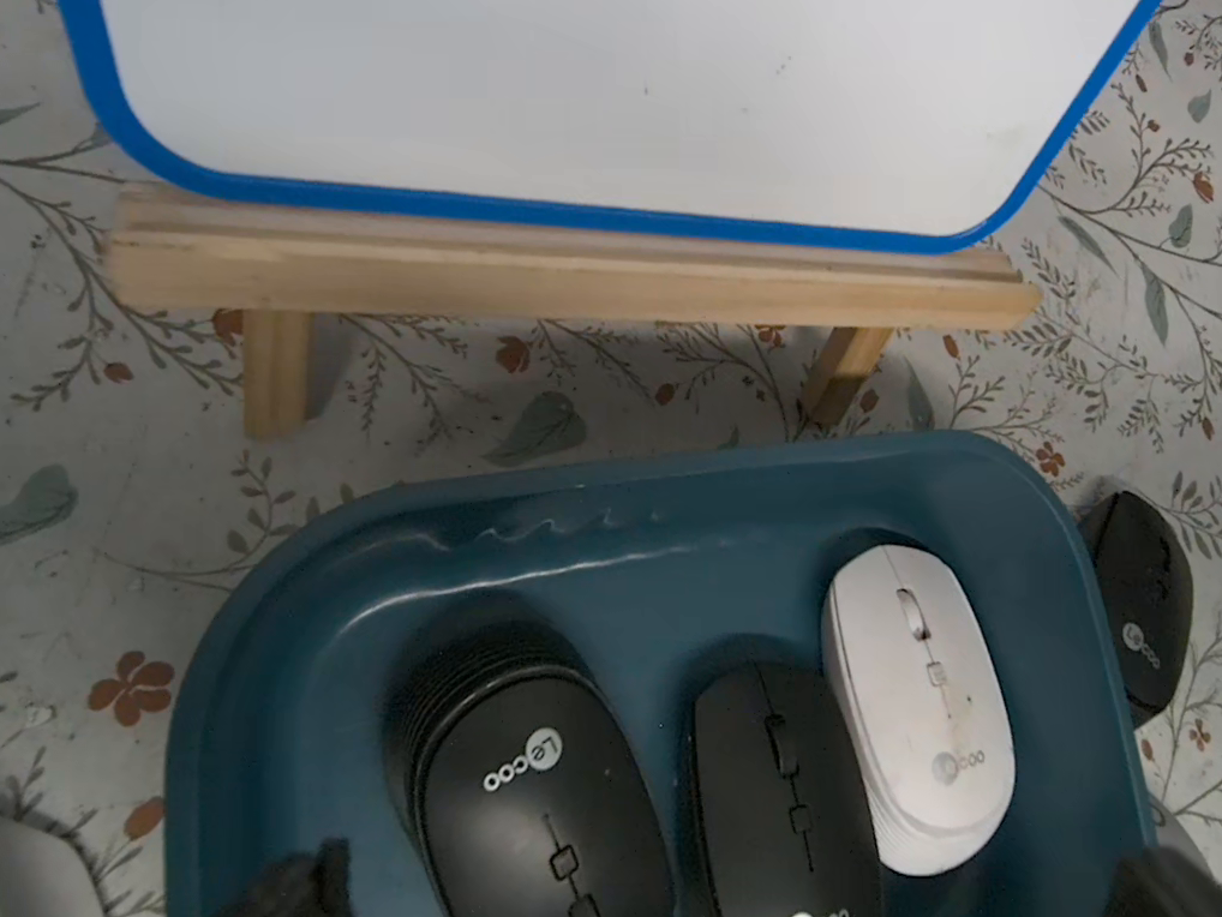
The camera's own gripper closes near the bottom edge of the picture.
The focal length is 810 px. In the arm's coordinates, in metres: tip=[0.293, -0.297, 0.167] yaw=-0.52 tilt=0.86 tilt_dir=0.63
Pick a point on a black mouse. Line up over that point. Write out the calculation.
Black mouse: at (539, 826)
Where the gripper would land: (506, 787)
Error right in the image ≈ 0.010 m
Error up in the image ≈ -0.009 m
Image right, in the arm's axes = (cos(yaw), sin(yaw)) = (cos(-0.52), sin(-0.52)) = (0.868, -0.497)
Image up, in the arm's axes = (-sin(yaw), cos(yaw)) = (0.497, 0.868)
Move = error right × image right + error up × image up = 0.010 × (0.868, -0.497) + (-0.009) × (0.497, 0.868) = (0.004, -0.013) m
Goal = tip + move = (0.293, -0.297) + (0.004, -0.013) = (0.297, -0.310) m
Length of the move = √(0.004² + (-0.013)²) = 0.014 m
Lined up before the move (within 0.02 m)? 0.014 < 0.02, so yes
